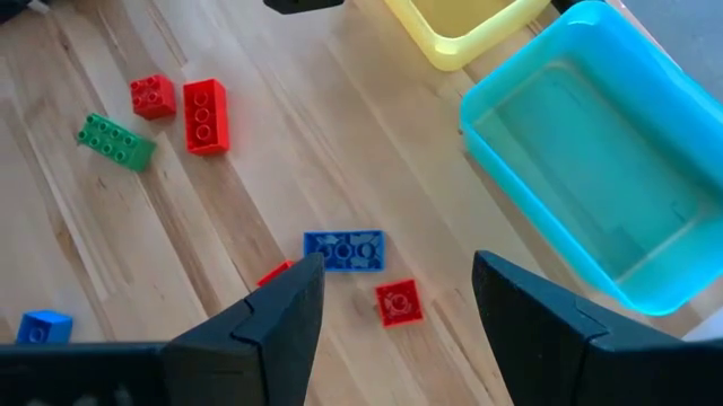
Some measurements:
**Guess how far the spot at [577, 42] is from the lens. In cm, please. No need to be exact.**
29 cm

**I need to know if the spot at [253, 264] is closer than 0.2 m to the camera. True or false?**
false

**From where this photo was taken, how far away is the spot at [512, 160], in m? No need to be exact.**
0.31 m

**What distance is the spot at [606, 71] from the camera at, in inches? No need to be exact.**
11 in

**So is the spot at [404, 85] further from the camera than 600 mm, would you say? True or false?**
false

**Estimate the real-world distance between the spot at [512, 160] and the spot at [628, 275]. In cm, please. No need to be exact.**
13 cm

